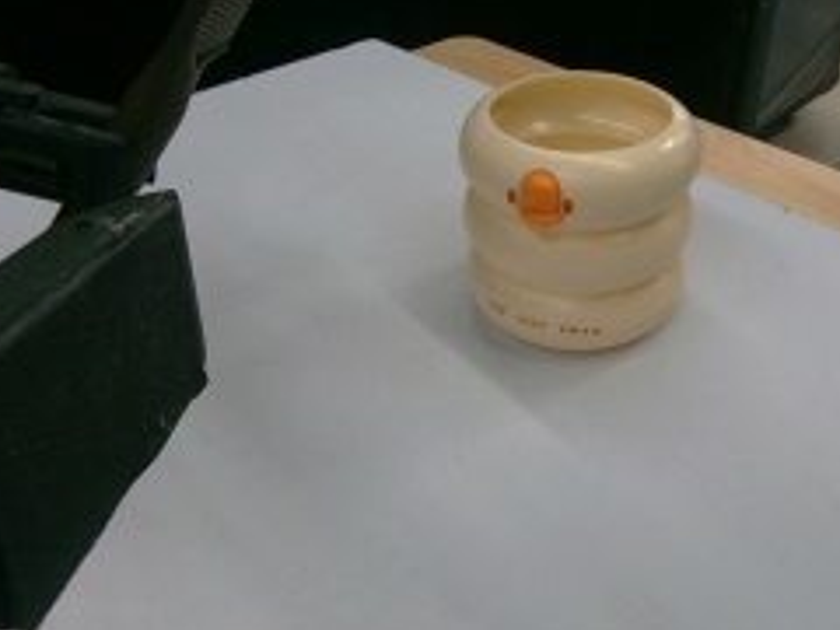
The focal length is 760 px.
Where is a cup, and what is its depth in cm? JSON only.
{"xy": [579, 208], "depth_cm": 29.0}
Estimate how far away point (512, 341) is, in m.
0.351
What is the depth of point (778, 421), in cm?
30.9
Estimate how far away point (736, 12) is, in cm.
159.9
